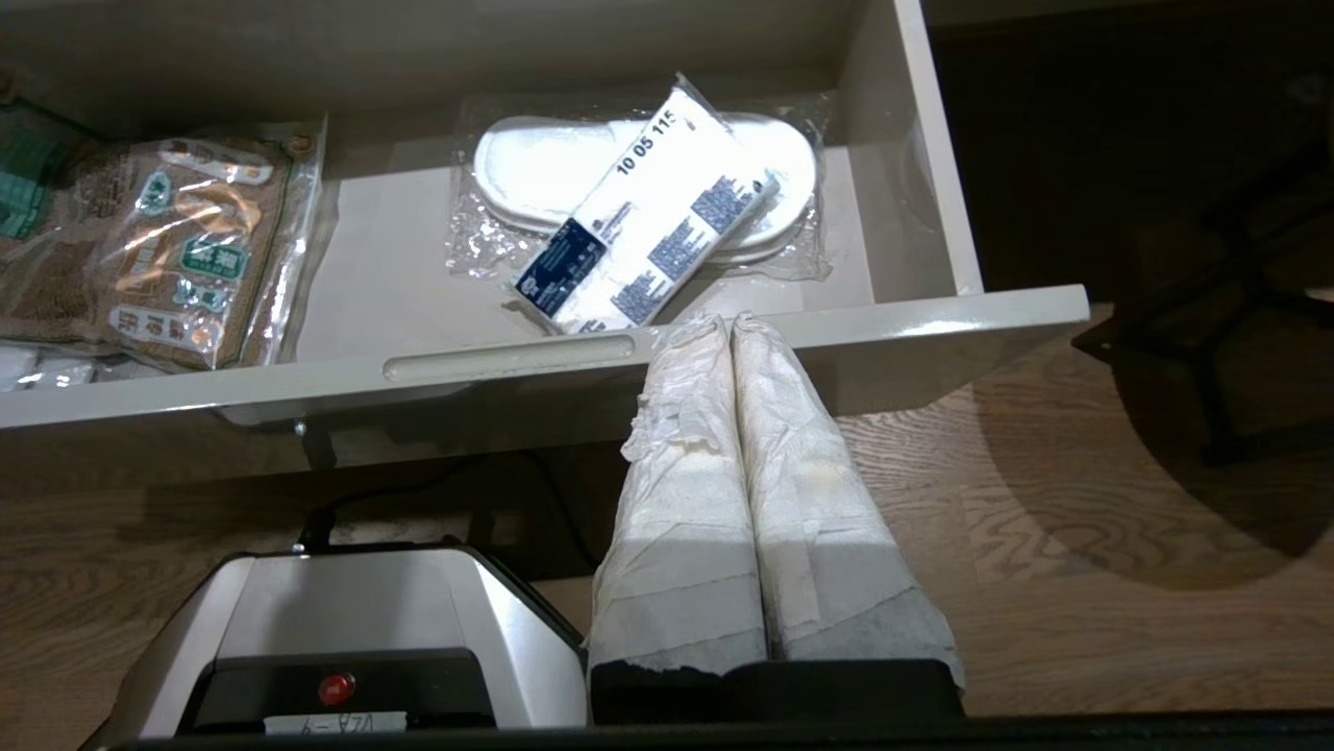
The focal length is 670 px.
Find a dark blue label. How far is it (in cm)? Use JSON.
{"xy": [571, 253], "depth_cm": 47.4}
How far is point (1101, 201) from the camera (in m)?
0.90
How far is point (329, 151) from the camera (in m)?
0.55
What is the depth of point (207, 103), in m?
0.52
